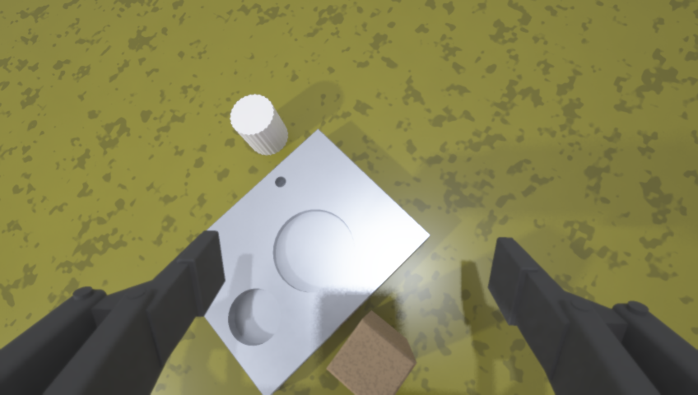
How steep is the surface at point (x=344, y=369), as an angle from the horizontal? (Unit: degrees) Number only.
0
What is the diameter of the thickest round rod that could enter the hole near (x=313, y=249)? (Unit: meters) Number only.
0.045
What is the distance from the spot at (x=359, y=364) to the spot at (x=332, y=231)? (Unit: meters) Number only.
0.084
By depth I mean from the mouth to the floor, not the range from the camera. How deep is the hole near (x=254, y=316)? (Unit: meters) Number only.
0.009
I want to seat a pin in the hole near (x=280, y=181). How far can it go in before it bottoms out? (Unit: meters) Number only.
0.012
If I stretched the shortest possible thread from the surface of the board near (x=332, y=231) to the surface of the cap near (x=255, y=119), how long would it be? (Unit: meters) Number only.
0.014
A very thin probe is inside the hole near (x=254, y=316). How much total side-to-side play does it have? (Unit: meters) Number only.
0.029
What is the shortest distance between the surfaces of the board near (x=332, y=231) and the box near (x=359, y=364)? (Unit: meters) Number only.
0.005
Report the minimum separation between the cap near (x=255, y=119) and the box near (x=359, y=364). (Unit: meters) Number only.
0.113
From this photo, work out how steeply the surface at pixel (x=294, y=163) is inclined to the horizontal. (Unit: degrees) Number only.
0
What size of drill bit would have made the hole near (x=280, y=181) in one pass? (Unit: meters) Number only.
0.007
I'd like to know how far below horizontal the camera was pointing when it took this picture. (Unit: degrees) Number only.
73
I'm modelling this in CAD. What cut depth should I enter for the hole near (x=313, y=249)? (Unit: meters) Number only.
0.005
